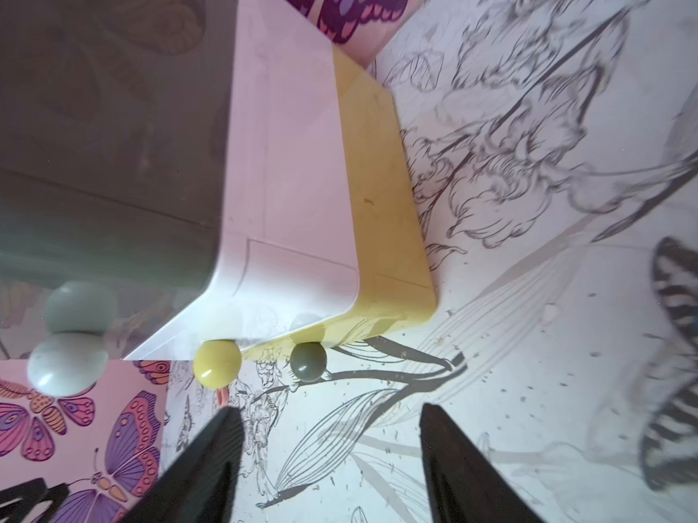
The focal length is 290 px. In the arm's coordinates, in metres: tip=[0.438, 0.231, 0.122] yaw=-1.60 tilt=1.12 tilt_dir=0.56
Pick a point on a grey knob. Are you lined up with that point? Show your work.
Grey knob: at (308, 360)
Going straight down, the gripper lands at: (484, 408)
Offset right in the picture ≈ -0.104 m
Offset up in the picture ≈ 0.026 m
Picture right, in the arm's axes = (cos(yaw), sin(yaw)) = (cos(-1.60), sin(-1.60)) = (-0.029, -1.000)
Picture up, in the arm's axes = (-sin(yaw), cos(yaw)) = (1.000, -0.029)
Move = offset right × picture right + offset up × picture up = -0.104 × (-0.029, -1.000) + 0.026 × (1.000, -0.029) = (0.029, 0.103) m
Goal = tip + move = (0.438, 0.231) + (0.029, 0.103) = (0.467, 0.334) m
Length of the move = √(0.029² + 0.103²) = 0.107 m
Lined up (within 0.02 m)? 0.107 ≥ 0.02, so no
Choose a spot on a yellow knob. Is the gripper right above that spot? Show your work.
Yellow knob: at (217, 369)
Going straight down, the gripper lands at: (484, 408)
Offset right in the picture ≈ -0.108 m
Offset up in the picture ≈ 0.018 m
Picture right, in the arm's axes = (cos(yaw), sin(yaw)) = (cos(-1.60), sin(-1.60)) = (-0.029, -1.000)
Picture up, in the arm's axes = (-sin(yaw), cos(yaw)) = (1.000, -0.029)
Move = offset right × picture right + offset up × picture up = -0.108 × (-0.029, -1.000) + 0.018 × (1.000, -0.029) = (0.021, 0.107) m
Goal = tip + move = (0.438, 0.231) + (0.021, 0.107) = (0.459, 0.338) m
Length of the move = √(0.021² + 0.107²) = 0.109 m
Lined up (within 0.02 m)? 0.109 ≥ 0.02, so no
